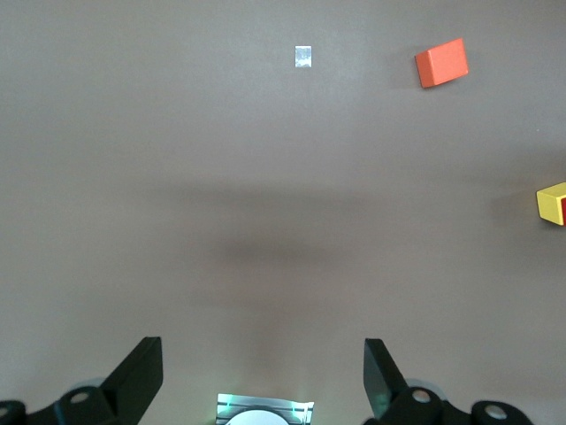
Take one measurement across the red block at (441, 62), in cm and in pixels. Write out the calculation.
True span ≈ 5.1 cm
Opposite edges: (436, 46), (448, 81)
Span in the image = √((448 − 436)² + (81 − 46)²) = 37 px
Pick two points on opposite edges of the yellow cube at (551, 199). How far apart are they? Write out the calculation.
True span ≈ 5.7 cm
Opposite edges: (551, 187), (551, 221)
Span in the image = 221 − 187 = 34 px
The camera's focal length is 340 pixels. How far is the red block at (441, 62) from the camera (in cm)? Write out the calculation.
Depth = focal length × true span / span in the image = 340 × 5.1 / 37 = 46.9 cm
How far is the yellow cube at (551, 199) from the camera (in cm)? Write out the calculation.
Depth = focal length × true span / span in the image = 340 × 5.7 / 34 = 57.0 cm
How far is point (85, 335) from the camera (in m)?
0.649
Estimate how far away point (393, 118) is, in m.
0.542
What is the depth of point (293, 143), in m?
0.553
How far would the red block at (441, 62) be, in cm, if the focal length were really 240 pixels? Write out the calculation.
Depth = focal length × true span / span in the image = 240 × 5.1 / 37 = 33.1 cm
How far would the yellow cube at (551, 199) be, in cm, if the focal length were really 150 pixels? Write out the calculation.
Depth = focal length × true span / span in the image = 150 × 5.7 / 34 = 25.1 cm
